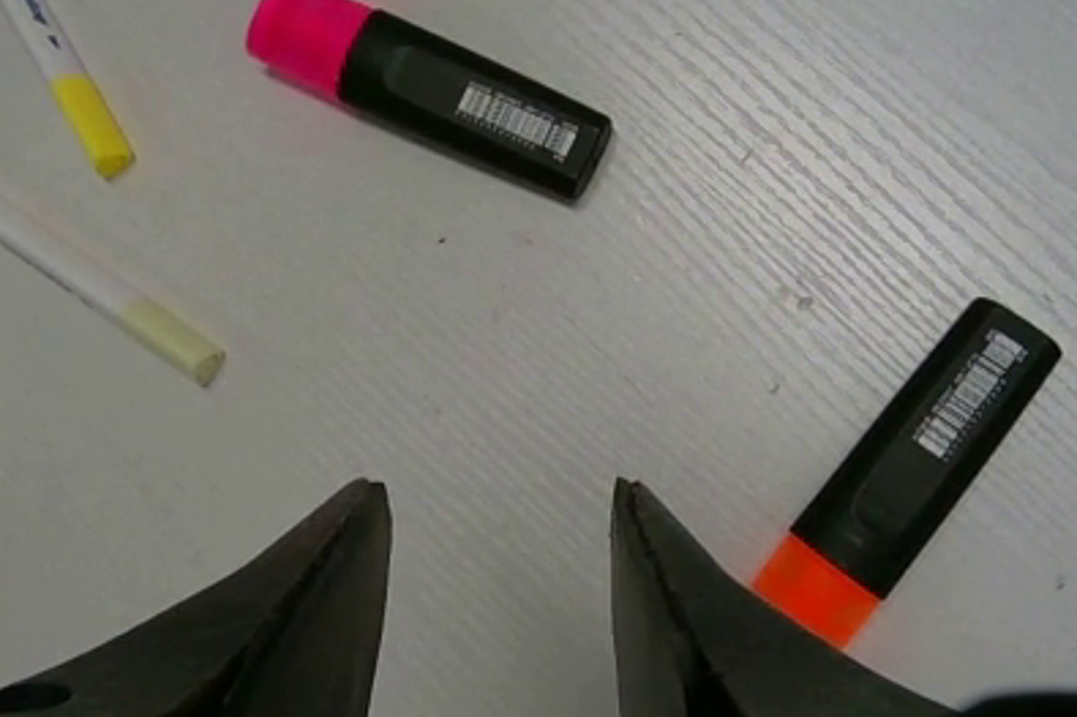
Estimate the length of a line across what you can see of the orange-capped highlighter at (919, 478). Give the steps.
Real span: about 2.5 cm
Opposite edges: (865, 437), (952, 502)
Span in pixels = sqrt((952 - 865)^2 + (502 - 437)^2) = 109 px
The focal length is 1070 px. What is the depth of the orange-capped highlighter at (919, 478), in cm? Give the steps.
Distance from the camera = focal length * real span / span in pixels = 1070 * 2.5 / 109 = 24.5 cm
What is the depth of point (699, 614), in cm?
9.8
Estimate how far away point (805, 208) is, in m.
0.273
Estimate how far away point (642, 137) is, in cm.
28.4
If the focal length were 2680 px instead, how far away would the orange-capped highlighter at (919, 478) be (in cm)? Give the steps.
Distance from the camera = focal length * real span / span in pixels = 2680 * 2.5 / 109 = 61.5 cm
